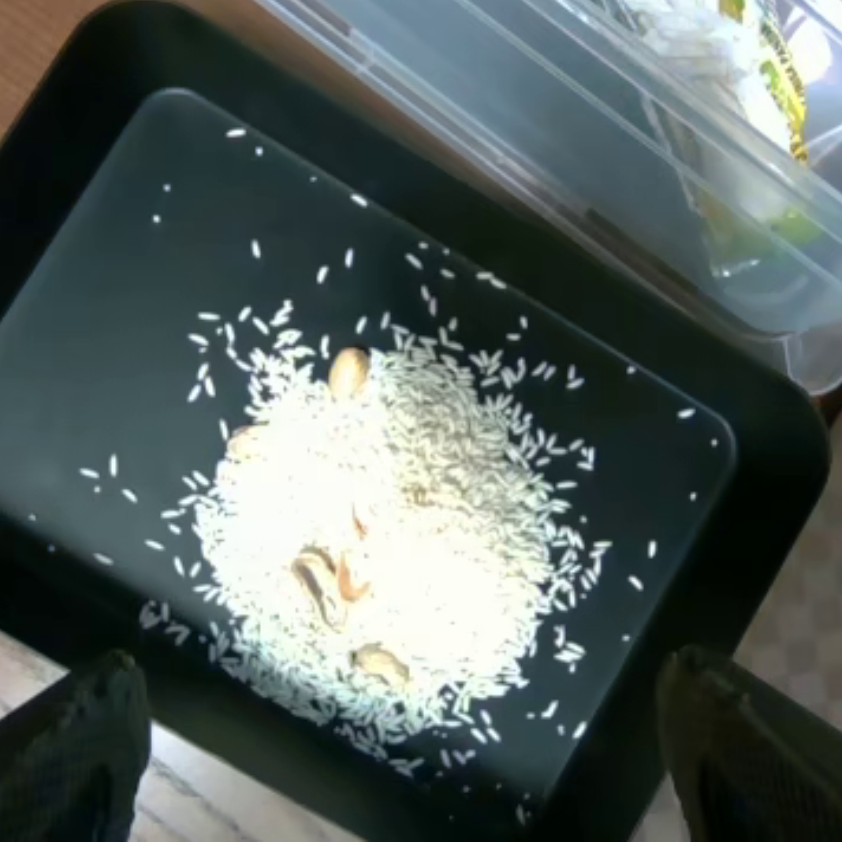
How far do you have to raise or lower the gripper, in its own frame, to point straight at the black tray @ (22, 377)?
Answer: Down: 3.0 cm
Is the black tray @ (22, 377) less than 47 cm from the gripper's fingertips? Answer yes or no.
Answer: Yes
